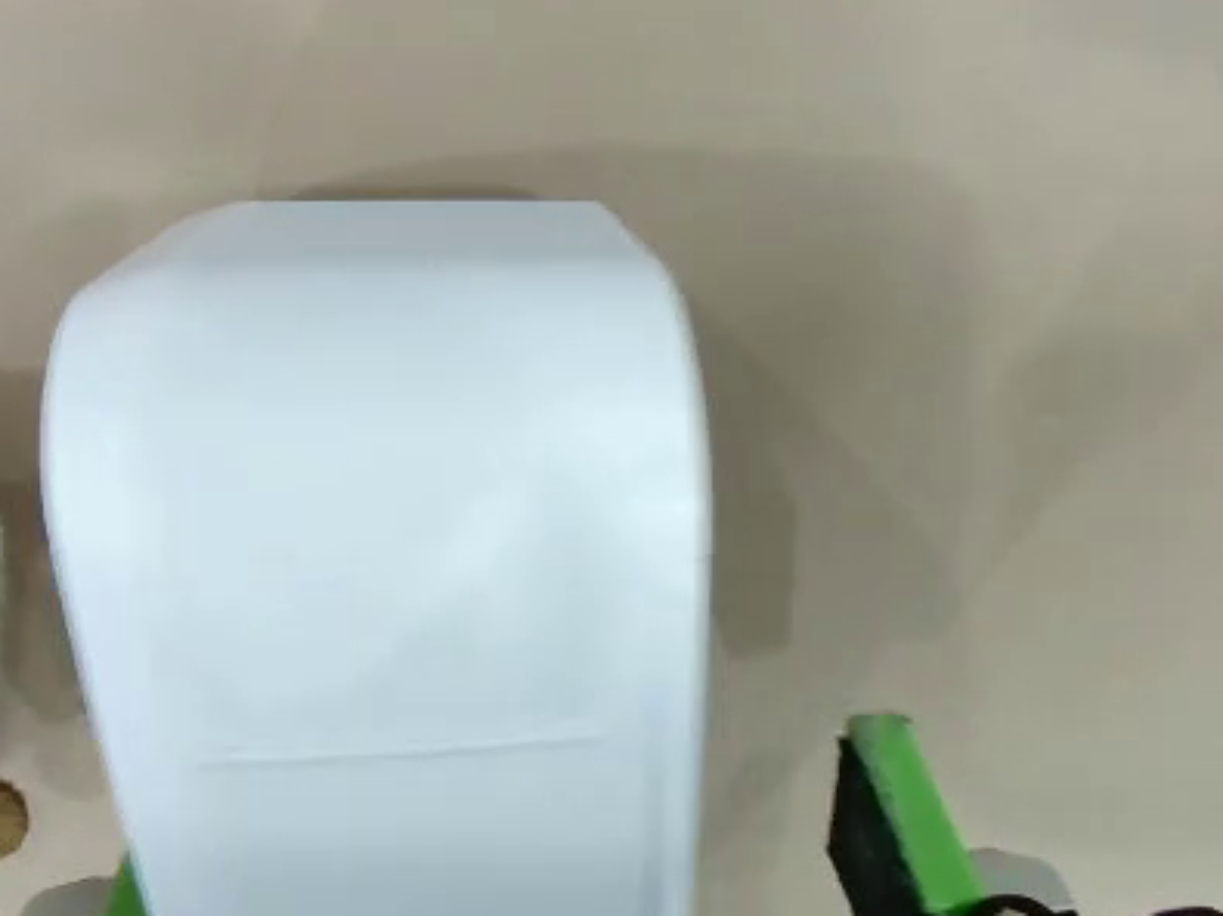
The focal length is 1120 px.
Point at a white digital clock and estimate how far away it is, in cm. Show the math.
Pixel: (379, 629)
Edges: (88, 698), (706, 654)
Size in pixels = sqrt((706 - 88)^2 + (698 - 654)^2) = 620 px
True size ≈ 4.7 cm
Depth = focal length * true size / size in pixels = 1120 * 4.7 / 620 = 8.5 cm
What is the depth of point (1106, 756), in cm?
17.4
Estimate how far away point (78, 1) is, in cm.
12.5
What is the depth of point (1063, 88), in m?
0.134
